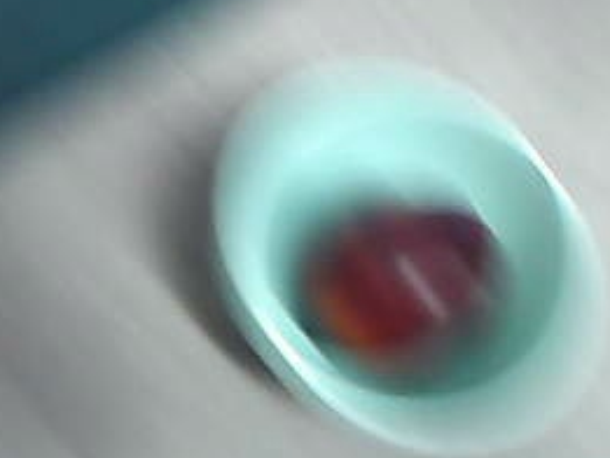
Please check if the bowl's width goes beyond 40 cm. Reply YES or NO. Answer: NO
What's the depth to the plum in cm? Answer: about 33.0 cm
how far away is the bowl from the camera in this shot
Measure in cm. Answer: about 34.6 cm
